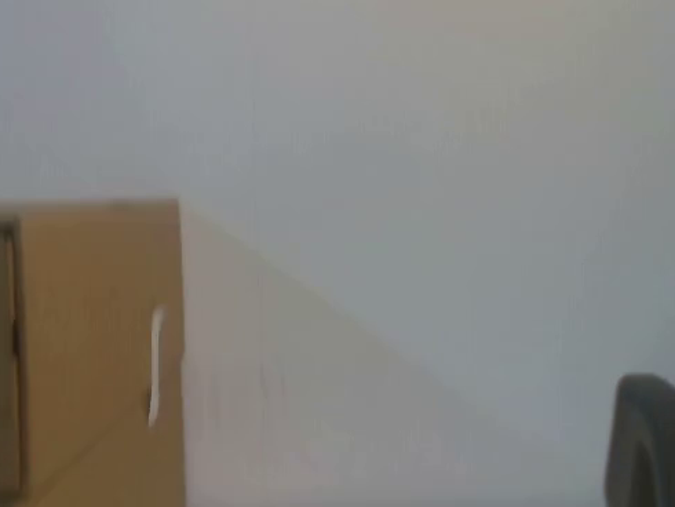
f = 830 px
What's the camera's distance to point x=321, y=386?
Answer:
74.3 cm
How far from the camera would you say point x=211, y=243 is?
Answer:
72.7 cm
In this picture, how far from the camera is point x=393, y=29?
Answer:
68.4 cm
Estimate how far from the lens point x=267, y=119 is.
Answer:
70.6 cm
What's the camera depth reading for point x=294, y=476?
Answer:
75.6 cm
